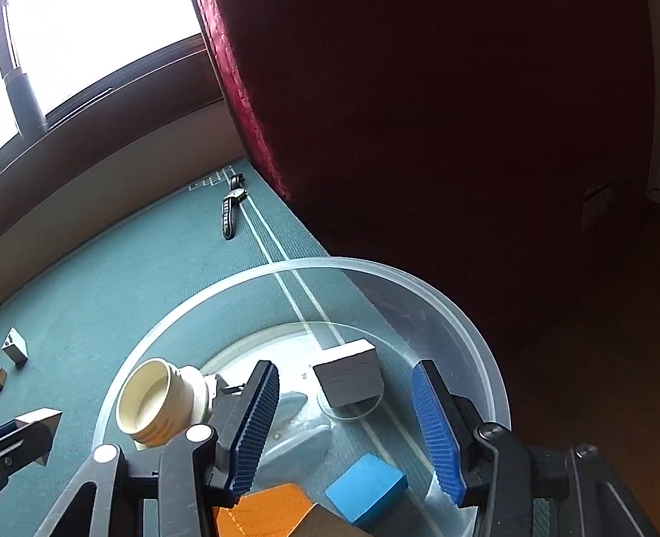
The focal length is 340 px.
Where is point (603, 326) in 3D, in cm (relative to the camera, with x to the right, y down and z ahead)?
(86.8, 17.9, 79.5)

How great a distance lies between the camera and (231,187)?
0.458 m

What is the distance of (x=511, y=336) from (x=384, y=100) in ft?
2.440

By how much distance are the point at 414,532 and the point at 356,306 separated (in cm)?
14.9

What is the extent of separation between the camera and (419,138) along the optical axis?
18.03 inches

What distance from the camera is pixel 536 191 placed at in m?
0.625

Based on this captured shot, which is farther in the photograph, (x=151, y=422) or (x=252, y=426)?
(x=151, y=422)

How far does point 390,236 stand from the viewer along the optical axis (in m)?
0.515

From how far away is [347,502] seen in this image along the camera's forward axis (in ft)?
0.377

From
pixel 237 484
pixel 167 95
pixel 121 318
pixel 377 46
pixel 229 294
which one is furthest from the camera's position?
pixel 167 95

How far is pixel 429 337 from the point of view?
0.177 metres

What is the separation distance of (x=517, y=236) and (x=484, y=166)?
216 mm

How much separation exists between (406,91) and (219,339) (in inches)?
15.74

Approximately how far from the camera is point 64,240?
0.537m

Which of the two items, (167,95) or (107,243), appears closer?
(107,243)

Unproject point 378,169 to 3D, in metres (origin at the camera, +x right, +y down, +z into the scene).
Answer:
(0.067, -0.140, 0.457)

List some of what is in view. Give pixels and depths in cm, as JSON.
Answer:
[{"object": "striped wedge", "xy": [350, 377], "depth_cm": 15.3}]

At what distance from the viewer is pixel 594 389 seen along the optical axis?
668mm
